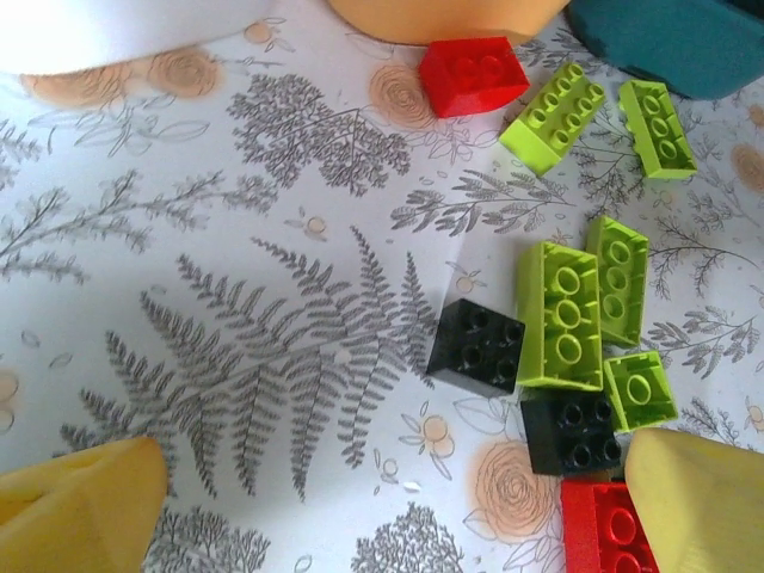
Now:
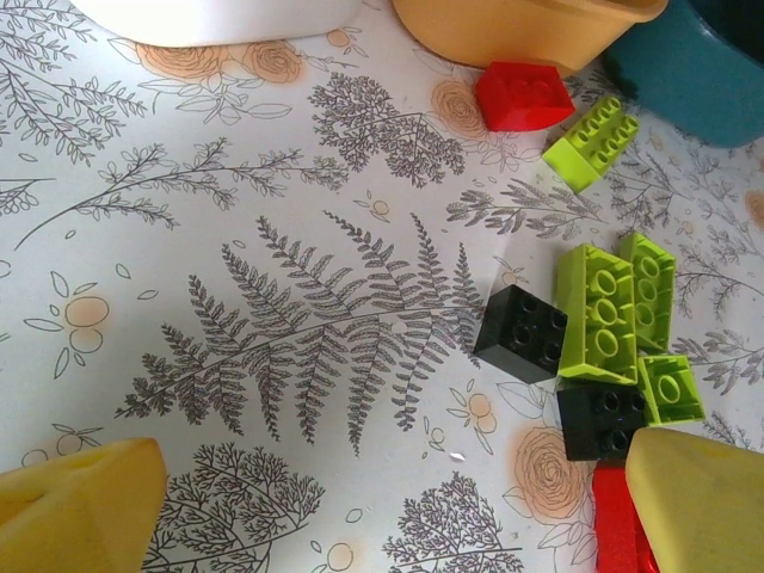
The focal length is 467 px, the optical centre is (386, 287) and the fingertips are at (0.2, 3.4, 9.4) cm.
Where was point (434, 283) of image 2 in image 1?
[379, 302]
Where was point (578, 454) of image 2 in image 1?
[542, 469]
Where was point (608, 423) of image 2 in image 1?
[572, 436]
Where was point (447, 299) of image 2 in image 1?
[394, 317]
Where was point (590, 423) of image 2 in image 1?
[552, 438]
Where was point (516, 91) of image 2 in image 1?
[461, 72]
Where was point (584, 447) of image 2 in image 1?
[547, 463]
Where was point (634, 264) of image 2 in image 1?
[602, 252]
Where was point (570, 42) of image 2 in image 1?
[520, 4]
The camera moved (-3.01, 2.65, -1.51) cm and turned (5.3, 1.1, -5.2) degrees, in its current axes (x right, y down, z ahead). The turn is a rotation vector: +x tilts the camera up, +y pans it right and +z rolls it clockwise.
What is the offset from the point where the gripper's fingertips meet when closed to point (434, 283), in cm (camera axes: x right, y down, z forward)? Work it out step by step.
Same point in image 1: (379, 302)
Lens distortion: small
Corrected for the turn = (379, 302) rotated by (-5.3, -1.1, 5.2) degrees = (367, 344)
Shift in x = 367 − 434 = -67 px
Pixels from centre = 367 − 386 = -19 px
Depth = (focal length × move right − pixels from centre × move ahead) ÷ shift = (467 × (-3.01) − (-19) × (-1.51)) ÷ (-67) = (-1405.67 − 28.69) ÷ (-67) = -1434.36 ÷ (-67) = 21.4 cm
Right of the camera = (x − centre x) × depth ÷ focal length = (434 − 386) × 21.4 ÷ 467 = 2.2 cm
Down from the camera = (y − centre y) × depth ÷ focal length = (283 − 287) × 21.4 ÷ 467 = -0.2 cm
From the fingertips = (right, down, depth) − fingertips = (2.2, -0.2, 21.4) − (0.2, 3.4, 9.4) = (2.0, -3.6, 12.0) cm
Would closing now pinch that exact spot? no
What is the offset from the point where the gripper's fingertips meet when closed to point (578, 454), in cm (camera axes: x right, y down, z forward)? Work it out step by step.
Same point in image 1: (542, 469)
Lens distortion: small
Corrected for the turn = (542, 469) rotated by (-5.3, -1.1, 5.2) degrees = (519, 533)
Shift in y = 533 − 454 = 79 px
Pixels from centre = 533 − 287 = 246 px
Depth = (focal length × move down − pixels from centre × move ahead) ÷ shift = (467 × 2.65 − 246 × (-1.51)) ÷ 79 = (1237.55 − (-371.46)) ÷ 79 = 1609.01 ÷ 79 = 20.4 cm
Right of the camera ≈ 8.5 cm
Down from the camera ≈ 7.4 cm
From the fingertips = (right, down, depth) − fingertips = (8.5, 7.4, 20.4) − (0.2, 3.4, 9.4) = (8.3, 4.0, 11.0) cm
Would closing now pinch that exact spot? no
